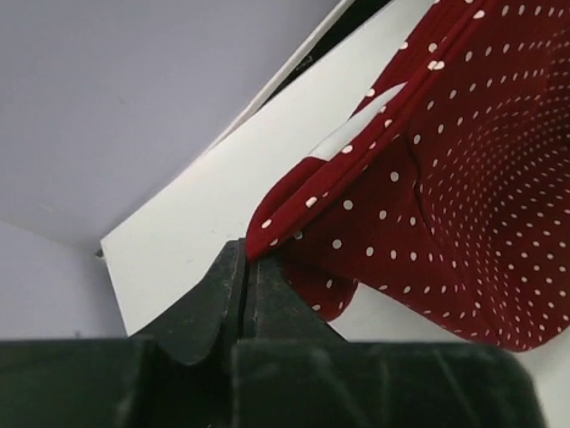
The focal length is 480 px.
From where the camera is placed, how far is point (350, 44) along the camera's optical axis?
2.061ft

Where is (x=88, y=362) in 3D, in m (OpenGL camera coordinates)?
(-0.014, -0.010, -0.033)

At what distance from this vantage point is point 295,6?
61.3cm

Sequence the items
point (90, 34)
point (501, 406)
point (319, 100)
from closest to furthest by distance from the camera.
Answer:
1. point (501, 406)
2. point (90, 34)
3. point (319, 100)

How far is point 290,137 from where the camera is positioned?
611 mm

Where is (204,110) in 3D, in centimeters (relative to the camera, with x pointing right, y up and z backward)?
(-11.3, 14.3, -64.5)

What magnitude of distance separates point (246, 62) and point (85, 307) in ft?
1.29

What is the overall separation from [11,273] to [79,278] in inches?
4.68

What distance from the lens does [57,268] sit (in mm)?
630

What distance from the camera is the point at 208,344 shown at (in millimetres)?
73

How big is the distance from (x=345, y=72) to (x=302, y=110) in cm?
7.3

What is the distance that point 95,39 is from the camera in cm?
50.1

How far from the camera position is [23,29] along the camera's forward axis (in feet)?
1.50

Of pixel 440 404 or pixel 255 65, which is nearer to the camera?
pixel 440 404

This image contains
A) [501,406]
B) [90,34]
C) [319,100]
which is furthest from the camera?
[319,100]

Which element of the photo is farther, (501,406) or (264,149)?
(264,149)

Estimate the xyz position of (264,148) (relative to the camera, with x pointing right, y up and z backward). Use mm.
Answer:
(-28, 88, -624)

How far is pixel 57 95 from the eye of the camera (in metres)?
0.52

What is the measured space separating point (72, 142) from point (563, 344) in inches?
21.79

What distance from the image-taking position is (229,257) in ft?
0.41

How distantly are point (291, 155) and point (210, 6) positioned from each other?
20.2 cm

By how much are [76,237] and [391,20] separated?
52.9cm

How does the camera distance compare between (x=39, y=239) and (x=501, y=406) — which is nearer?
(x=501, y=406)
